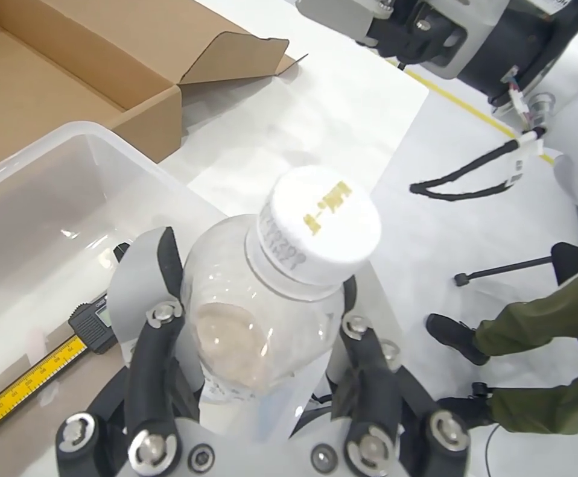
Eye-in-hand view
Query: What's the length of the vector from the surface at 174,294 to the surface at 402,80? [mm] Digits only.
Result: 587
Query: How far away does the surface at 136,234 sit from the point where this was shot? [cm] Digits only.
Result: 23.5
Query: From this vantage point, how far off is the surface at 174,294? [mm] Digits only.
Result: 101
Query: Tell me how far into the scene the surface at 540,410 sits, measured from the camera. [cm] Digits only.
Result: 76.7
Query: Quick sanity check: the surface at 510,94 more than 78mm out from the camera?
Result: yes
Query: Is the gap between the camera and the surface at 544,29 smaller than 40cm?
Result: yes
